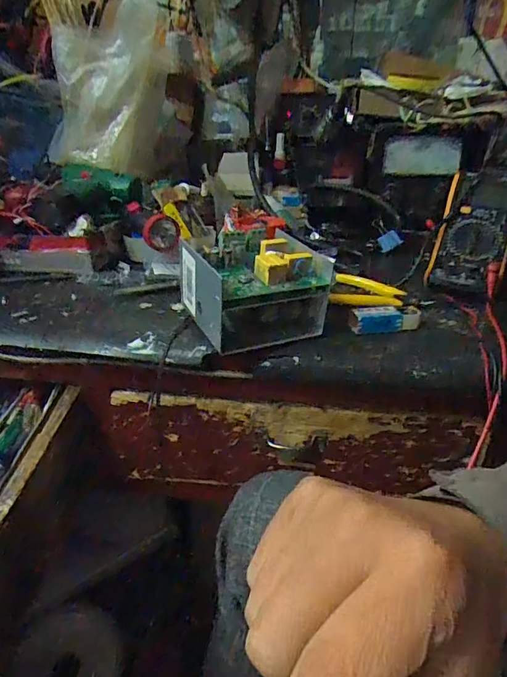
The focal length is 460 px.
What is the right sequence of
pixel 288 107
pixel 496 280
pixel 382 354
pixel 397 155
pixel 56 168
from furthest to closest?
pixel 288 107
pixel 397 155
pixel 56 168
pixel 496 280
pixel 382 354

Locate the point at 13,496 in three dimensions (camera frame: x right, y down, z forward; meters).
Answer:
(-0.205, 0.135, 0.390)

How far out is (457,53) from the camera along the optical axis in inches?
39.64

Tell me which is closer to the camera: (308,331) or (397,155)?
(308,331)

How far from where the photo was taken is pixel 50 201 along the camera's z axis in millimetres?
677

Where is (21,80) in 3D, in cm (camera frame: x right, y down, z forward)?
(-37.6, -41.6, 73.7)

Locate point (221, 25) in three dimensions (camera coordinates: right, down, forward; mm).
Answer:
(-60, -579, 842)

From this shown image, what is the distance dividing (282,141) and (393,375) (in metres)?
0.626

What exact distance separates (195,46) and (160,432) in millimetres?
647

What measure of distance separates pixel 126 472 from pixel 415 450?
31.6 cm

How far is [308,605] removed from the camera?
13.9 centimetres

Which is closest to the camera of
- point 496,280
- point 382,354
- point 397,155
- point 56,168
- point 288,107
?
point 382,354

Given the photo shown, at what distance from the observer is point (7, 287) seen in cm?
56.7

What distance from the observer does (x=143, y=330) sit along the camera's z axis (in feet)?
1.494

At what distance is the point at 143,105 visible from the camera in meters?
0.750

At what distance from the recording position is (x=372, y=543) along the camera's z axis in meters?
0.144

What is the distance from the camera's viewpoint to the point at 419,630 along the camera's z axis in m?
0.127

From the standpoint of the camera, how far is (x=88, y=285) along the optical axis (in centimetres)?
56.3

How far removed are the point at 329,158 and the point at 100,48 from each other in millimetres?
452

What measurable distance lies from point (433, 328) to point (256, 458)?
0.230 metres

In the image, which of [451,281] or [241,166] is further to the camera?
[241,166]

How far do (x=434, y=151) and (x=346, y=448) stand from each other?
22.52 inches
